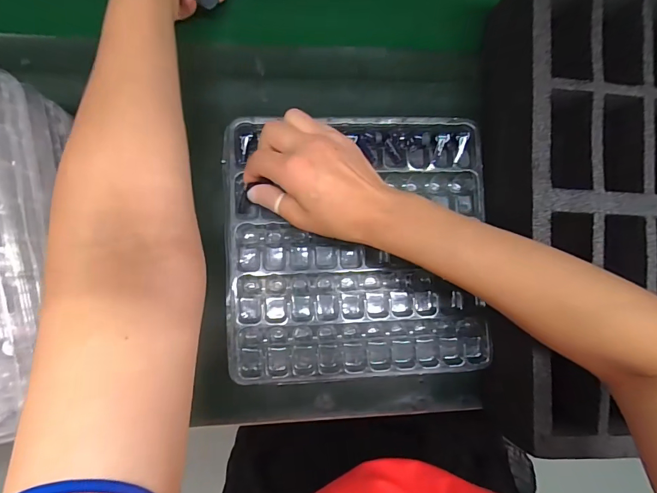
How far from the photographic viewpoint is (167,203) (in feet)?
0.778

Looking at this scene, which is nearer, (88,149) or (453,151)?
(88,149)

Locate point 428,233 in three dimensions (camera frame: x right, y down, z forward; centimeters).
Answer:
(7.4, -1.0, 28.6)

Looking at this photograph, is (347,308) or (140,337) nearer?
(140,337)

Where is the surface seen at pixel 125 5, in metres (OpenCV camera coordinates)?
(-0.141, -0.167, 0.269)

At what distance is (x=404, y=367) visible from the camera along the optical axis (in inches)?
14.47

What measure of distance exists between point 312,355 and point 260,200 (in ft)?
0.502

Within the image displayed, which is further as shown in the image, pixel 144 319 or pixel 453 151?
pixel 453 151

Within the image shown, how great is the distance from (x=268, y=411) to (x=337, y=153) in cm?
25.6

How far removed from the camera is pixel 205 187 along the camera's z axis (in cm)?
37.9

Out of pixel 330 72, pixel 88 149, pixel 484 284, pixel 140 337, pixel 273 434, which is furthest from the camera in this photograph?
pixel 273 434

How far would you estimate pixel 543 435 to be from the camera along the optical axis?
1.043ft

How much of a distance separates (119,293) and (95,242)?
3.5cm

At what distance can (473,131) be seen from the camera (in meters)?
0.389

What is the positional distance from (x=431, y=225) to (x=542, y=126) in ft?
0.496

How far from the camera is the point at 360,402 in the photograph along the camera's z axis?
39.3 centimetres

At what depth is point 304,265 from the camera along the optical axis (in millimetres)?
373

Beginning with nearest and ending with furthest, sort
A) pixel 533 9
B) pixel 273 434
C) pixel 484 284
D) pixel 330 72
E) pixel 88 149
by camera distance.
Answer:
1. pixel 88 149
2. pixel 484 284
3. pixel 533 9
4. pixel 330 72
5. pixel 273 434

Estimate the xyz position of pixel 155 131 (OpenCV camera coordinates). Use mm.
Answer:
(-110, -73, 247)

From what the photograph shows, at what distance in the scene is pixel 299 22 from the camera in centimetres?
41.2

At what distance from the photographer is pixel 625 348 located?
248mm

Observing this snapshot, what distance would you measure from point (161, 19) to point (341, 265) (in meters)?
0.246

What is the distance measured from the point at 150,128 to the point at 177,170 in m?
0.029
